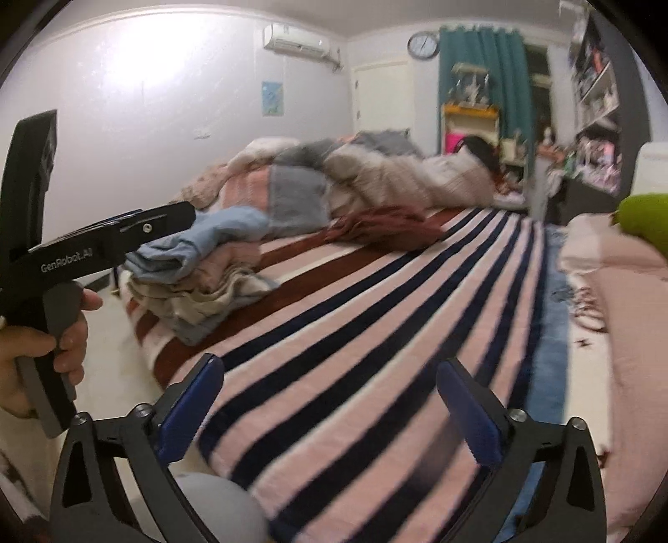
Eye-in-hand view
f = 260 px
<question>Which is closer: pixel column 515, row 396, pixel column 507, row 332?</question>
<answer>That's pixel column 515, row 396.</answer>
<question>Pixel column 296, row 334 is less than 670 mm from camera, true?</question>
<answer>Yes</answer>
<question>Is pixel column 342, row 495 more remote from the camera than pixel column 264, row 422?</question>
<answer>No</answer>
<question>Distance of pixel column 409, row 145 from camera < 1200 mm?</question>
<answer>Yes</answer>
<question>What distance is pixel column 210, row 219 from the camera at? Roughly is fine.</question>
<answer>Close to 436 mm.</answer>
